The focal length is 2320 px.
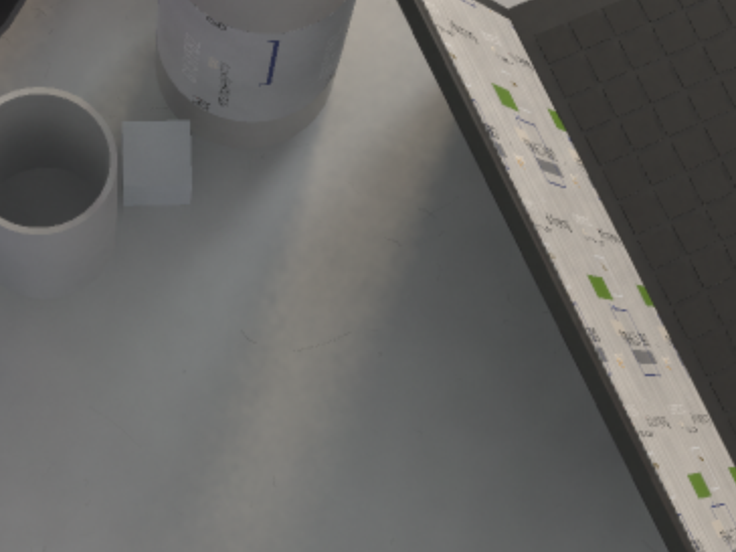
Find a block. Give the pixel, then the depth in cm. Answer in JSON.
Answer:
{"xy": [156, 162], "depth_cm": 108.0}

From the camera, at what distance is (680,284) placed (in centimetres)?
111.2

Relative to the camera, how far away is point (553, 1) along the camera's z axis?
1.144 m

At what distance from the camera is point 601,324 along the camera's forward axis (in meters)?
0.971

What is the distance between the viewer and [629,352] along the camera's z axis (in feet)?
3.264

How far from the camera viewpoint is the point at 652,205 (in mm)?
1120

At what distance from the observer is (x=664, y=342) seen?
3.532 feet

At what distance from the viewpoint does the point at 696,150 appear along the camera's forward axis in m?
1.130
